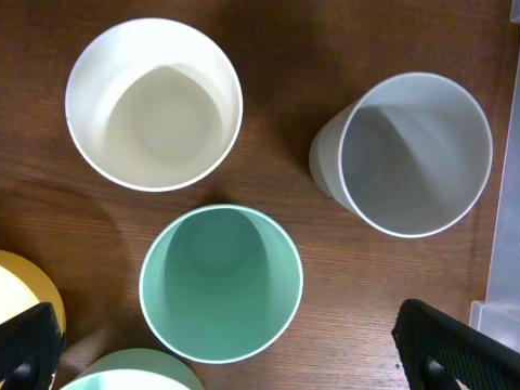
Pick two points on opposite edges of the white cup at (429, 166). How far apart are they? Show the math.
Actual size ≈ 7.7 cm
Opposite edges: (349, 106), (475, 201)
Apparent size = √((475 - 349)² + (201 - 106)²) = 158 px
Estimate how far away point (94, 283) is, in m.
0.246
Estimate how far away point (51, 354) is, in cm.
9.1
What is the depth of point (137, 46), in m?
0.170
